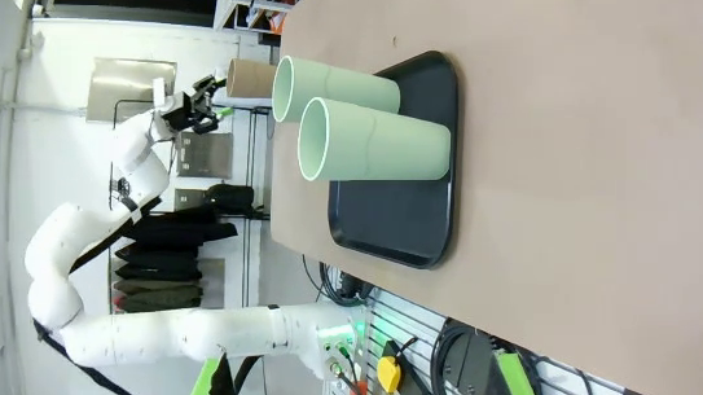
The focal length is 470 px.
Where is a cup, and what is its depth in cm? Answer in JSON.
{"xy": [302, 79], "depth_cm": 54.4}
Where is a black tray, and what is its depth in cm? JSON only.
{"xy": [394, 220], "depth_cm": 63.6}
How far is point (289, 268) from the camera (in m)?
3.803
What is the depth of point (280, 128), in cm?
113.2
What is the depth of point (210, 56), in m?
4.024
